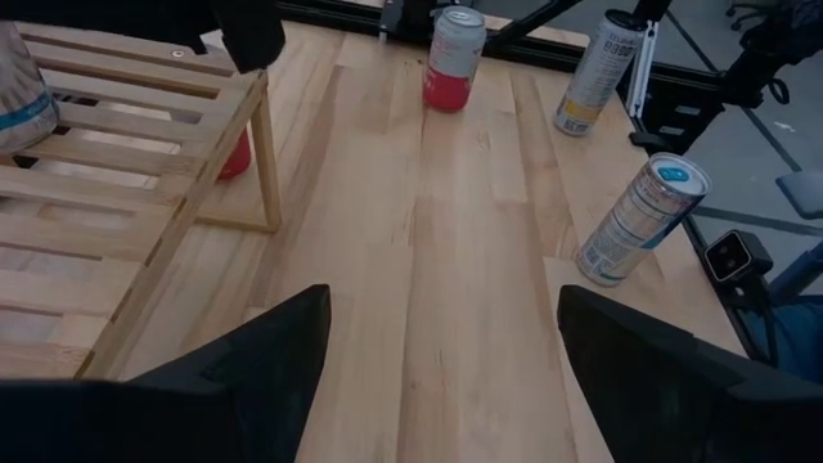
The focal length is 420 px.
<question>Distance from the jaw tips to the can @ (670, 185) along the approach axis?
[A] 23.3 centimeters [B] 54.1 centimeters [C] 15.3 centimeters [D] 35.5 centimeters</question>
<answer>[A] 23.3 centimeters</answer>
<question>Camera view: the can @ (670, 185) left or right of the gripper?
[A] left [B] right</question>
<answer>[B] right</answer>
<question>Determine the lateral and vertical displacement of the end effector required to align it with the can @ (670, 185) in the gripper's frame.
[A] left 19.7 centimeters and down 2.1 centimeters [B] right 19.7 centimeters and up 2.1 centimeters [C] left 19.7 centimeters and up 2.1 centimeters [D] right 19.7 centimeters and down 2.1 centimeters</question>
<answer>[D] right 19.7 centimeters and down 2.1 centimeters</answer>
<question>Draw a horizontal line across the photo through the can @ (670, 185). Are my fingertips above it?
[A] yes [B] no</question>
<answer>[B] no</answer>
